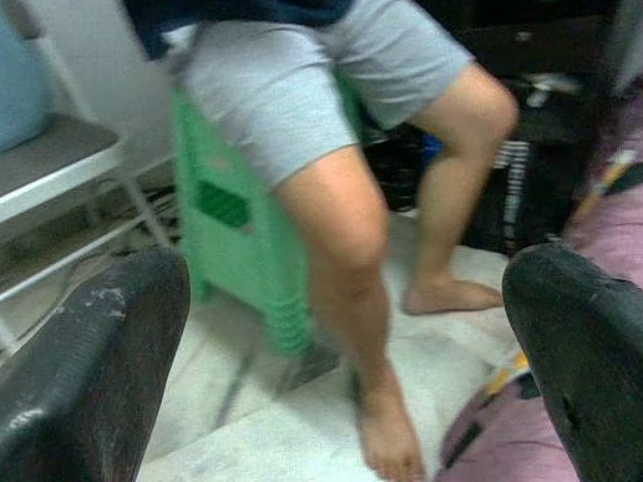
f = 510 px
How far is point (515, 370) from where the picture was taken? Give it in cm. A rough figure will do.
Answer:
63 centimeters.
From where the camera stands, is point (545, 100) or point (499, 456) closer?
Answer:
Point (499, 456).
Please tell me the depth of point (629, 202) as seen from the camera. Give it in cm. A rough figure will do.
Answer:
78 centimeters.
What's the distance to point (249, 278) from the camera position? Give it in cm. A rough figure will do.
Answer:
102 centimeters.
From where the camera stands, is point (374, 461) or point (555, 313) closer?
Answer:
Point (555, 313).
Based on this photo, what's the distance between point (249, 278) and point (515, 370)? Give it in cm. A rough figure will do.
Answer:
56 centimeters.
